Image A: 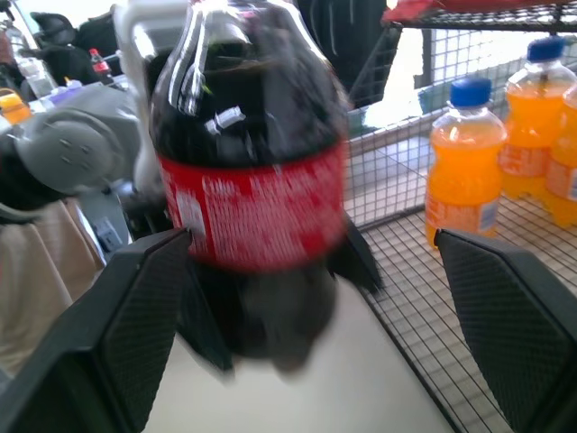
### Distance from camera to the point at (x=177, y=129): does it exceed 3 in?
yep

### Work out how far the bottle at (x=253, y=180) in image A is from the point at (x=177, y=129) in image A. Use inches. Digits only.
1.0

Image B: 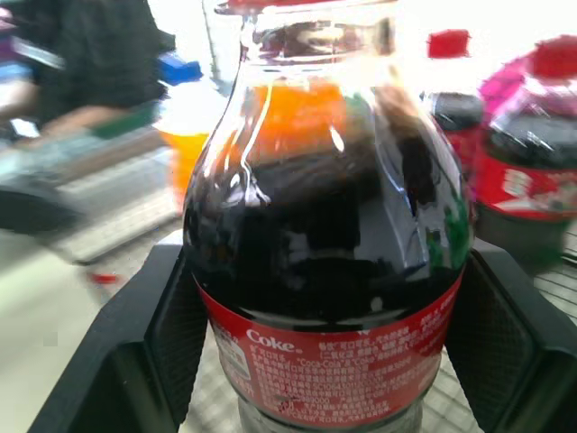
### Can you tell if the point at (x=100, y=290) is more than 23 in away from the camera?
nope

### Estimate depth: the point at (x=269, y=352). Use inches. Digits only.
2.4

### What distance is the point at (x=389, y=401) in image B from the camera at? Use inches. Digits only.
2.6

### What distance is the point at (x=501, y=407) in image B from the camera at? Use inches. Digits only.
2.5

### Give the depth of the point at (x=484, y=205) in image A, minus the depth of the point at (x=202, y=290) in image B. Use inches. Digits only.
8.9

